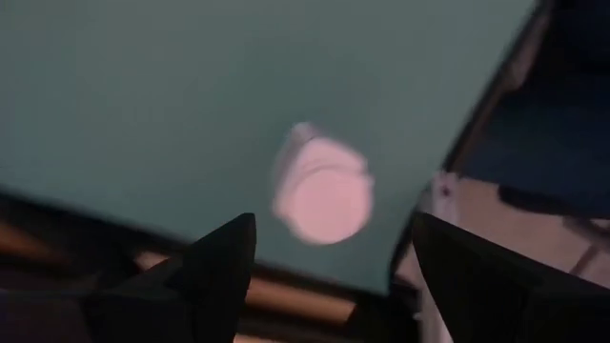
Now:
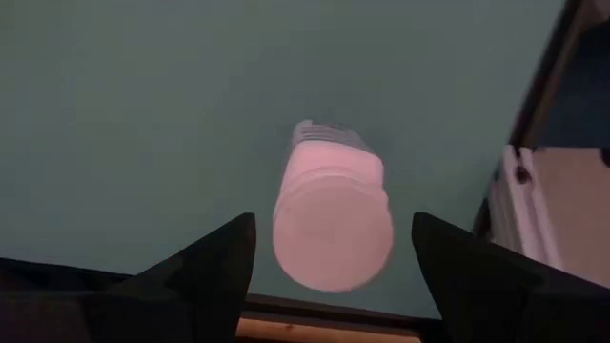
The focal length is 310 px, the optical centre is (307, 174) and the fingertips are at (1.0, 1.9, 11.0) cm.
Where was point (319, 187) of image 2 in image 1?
[324, 169]
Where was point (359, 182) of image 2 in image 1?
[347, 169]
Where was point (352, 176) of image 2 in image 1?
[341, 166]
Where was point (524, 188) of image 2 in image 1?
[445, 201]
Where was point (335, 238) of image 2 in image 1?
[331, 205]
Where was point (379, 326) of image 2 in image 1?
[330, 290]
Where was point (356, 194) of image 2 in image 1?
[344, 178]
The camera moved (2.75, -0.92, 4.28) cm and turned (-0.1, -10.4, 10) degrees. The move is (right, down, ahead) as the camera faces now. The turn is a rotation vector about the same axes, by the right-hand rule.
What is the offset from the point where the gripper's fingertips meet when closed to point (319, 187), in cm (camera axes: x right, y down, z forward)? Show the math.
In image 1: (324, 169)
Lens distortion: small
With the camera's turn undone = (324, 169) rotated by (0.1, 10.4, -10) degrees = (380, 160)
Parallax in x = 380 − 319 = 61 px
Pixels from centre = 380 − 307 = 73 px
Depth = (focal length × move right − pixels from centre × move ahead) ÷ parallax = (310 × 2.75 − 73 × 4.28) ÷ 61 = (852.5 − 312.44) ÷ 61 = 540.06 ÷ 61 = 8.9 cm
Right of the camera = (x − centre x) × depth ÷ focal length = (319 − 307) × 8.9 ÷ 310 = 0.3 cm
Down from the camera = (y − centre y) × depth ÷ focal length = (187 − 174) × 8.9 ÷ 310 = 0.4 cm
Offset = (right, down, depth) − fingertips = (0.3, 0.4, 8.9) − (1.0, 1.9, 11.0) = (-0.7, -1.5, -2.1) cm
Would closing now pinch that exact spot? no
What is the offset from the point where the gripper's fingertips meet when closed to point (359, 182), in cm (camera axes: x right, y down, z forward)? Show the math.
In image 1: (347, 169)
Lens distortion: small
With the camera's turn undone = (347, 169) rotated by (0.1, 10.4, -10) degrees = (404, 156)
Parallax in x = 404 − 359 = 45 px
Pixels from centre = 404 − 307 = 97 px
Depth = (focal length × move right − pixels from centre × move ahead) ÷ parallax = (310 × 2.75 − 97 × 4.28) ÷ 45 = (852.5 − 415.16) ÷ 45 = 437.34 ÷ 45 = 9.7 cm
Right of the camera = (x − centre x) × depth ÷ focal length = (359 − 307) × 9.7 ÷ 310 = 1.6 cm
Down from the camera = (y − centre y) × depth ÷ focal length = (182 − 174) × 9.7 ÷ 310 = 0.3 cm
Offset = (right, down, depth) − fingertips = (1.6, 0.3, 9.7) − (1.0, 1.9, 11.0) = (0.6, -1.6, -1.3) cm
Would closing now pinch that exact spot? no
